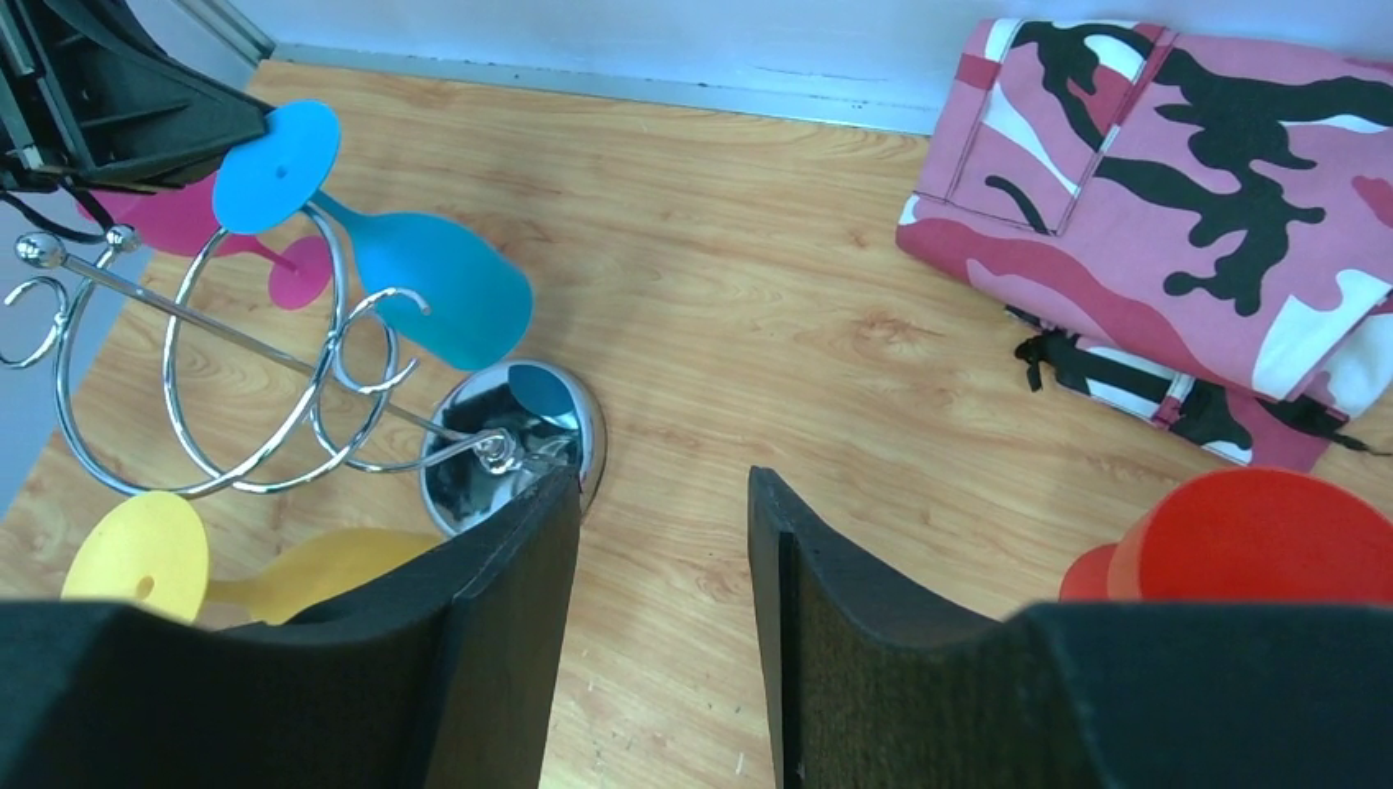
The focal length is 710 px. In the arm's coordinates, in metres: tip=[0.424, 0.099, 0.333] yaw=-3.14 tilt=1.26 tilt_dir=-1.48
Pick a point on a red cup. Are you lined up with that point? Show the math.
Red cup: pixel (1255, 535)
Spot straight below the gripper: (822, 609)
Offset right in the image ≈ 0.166 m
Offset up in the image ≈ 0.007 m
Image right, in the arm's axes = (cos(yaw), sin(yaw)) = (cos(-3.14), sin(-3.14)) = (-1.000, -0.002)
Image up, in the arm's axes = (-sin(yaw), cos(yaw)) = (0.002, -1.000)
Move = offset right × image right + offset up × image up = 0.166 × (-1.000, -0.002) + 0.007 × (0.002, -1.000) = (-0.166, -0.007) m
Goal = tip + move = (0.424, 0.099) + (-0.166, -0.007) = (0.258, 0.092) m
Distance to move = √((-0.166)² + (-0.007)²) = 0.166 m
Lined up (within 0.02 m)? 0.166 ≥ 0.02, so no
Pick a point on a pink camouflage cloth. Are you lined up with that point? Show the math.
Pink camouflage cloth: pixel (1153, 196)
Spot straight below the gripper: (822, 609)
Offset right in the image ≈ 0.195 m
Offset up in the image ≈ 0.194 m
Image right, in the arm's axes = (cos(yaw), sin(yaw)) = (cos(-3.14), sin(-3.14)) = (-1.000, -0.002)
Image up, in the arm's axes = (-sin(yaw), cos(yaw)) = (0.002, -1.000)
Move = offset right × image right + offset up × image up = 0.195 × (-1.000, -0.002) + 0.194 × (0.002, -1.000) = (-0.195, -0.194) m
Goal = tip + move = (0.424, 0.099) + (-0.195, -0.194) = (0.229, -0.095) m
Distance to move = √((-0.195)² + (-0.194)²) = 0.275 m
Lined up (within 0.02 m)? 0.275 ≥ 0.02, so no
